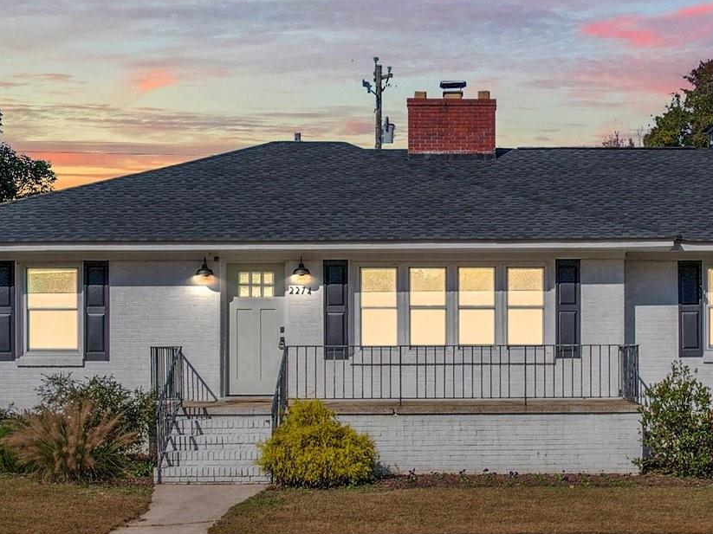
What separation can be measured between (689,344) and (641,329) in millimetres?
766

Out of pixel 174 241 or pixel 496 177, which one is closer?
pixel 174 241

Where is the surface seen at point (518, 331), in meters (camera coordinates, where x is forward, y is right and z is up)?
(17.93, 2.45, -0.99)

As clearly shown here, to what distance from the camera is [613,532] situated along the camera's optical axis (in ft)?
39.4

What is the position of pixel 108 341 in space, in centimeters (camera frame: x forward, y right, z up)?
(1852, -367, -114)

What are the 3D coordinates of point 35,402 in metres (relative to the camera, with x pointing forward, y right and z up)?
(18.46, -4.73, -2.06)

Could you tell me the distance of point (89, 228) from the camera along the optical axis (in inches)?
729

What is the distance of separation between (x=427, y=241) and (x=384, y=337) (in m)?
1.77

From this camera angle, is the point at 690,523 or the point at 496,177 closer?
the point at 690,523

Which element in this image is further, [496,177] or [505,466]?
[496,177]

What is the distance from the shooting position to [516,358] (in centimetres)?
1770

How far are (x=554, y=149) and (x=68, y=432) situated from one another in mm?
11513

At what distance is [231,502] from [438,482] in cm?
283

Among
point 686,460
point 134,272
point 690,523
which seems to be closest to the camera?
point 690,523

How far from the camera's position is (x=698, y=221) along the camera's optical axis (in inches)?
722

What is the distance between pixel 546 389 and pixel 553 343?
27.4 inches

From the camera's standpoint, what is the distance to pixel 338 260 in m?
17.9

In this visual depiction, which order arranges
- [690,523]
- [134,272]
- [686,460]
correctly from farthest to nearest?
[134,272] > [686,460] > [690,523]

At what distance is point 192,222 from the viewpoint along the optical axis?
1840 centimetres

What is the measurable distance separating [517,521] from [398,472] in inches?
146

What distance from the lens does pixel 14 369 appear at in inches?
737

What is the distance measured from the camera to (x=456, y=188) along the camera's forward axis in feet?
65.4

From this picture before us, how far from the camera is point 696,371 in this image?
1784cm
